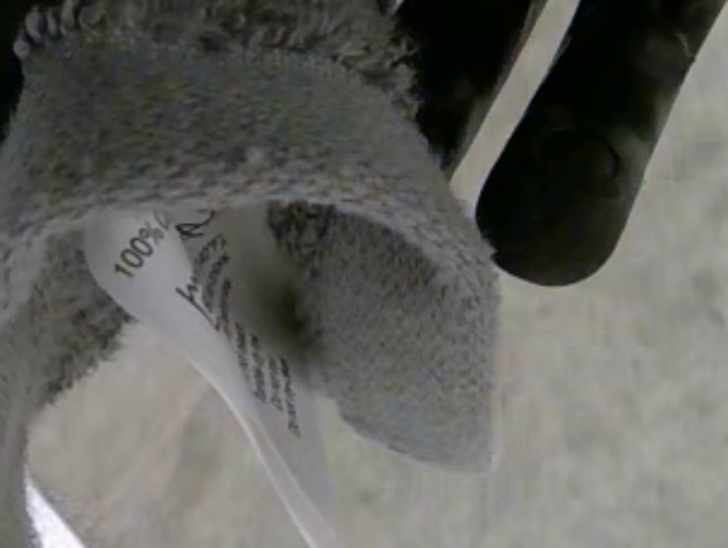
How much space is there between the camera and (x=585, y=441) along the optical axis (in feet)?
1.907

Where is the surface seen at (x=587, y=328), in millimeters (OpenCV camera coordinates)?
(133, 33, 590)

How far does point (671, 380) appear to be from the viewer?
0.574 metres

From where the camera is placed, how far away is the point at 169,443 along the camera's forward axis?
650 mm

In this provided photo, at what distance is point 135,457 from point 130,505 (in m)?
0.034

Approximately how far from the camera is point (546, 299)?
23.59 inches

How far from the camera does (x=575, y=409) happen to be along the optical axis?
1.921 ft

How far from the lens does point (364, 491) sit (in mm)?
610

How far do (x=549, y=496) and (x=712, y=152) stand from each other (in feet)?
0.740

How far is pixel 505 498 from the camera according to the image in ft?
1.927

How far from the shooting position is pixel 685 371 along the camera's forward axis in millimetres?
573

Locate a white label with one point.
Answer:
[239, 354]

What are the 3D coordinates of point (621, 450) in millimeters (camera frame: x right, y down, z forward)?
(149, 104, 575)
